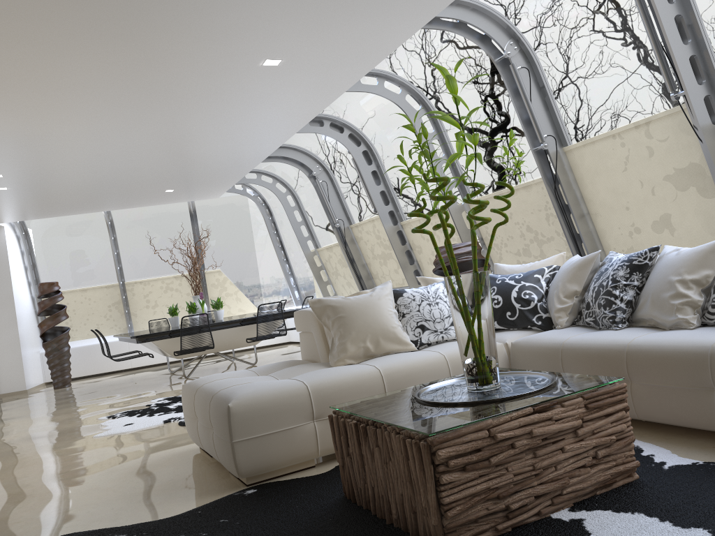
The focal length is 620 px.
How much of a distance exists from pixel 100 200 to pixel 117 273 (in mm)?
2470

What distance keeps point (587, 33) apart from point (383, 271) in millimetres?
5073

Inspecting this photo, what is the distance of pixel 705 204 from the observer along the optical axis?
473 centimetres

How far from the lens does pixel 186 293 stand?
41.0 ft

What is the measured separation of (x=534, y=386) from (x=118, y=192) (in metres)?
8.17

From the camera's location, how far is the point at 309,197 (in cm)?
1076

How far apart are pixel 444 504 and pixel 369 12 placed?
11.7 feet

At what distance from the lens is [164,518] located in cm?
292

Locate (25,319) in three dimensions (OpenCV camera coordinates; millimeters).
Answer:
(-5946, 932, 11089)

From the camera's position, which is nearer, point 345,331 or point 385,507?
point 385,507

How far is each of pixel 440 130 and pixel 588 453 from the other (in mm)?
5181

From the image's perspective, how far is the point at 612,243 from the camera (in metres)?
5.63

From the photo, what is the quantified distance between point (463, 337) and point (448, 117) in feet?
3.29

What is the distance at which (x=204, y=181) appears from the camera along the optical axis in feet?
31.1

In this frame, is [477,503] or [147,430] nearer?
[477,503]

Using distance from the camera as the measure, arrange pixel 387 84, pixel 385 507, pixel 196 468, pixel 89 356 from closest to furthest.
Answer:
1. pixel 385 507
2. pixel 196 468
3. pixel 387 84
4. pixel 89 356

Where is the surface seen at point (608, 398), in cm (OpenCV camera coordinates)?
(101, 52, 249)

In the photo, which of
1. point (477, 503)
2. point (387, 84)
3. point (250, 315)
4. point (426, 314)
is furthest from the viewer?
point (250, 315)

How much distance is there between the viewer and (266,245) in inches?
501

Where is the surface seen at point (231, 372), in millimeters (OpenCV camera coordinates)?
(-886, 734, 4354)

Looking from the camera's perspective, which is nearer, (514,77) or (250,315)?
(514,77)

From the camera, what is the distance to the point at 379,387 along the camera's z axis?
11.7 ft

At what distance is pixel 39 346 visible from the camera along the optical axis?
38.2ft
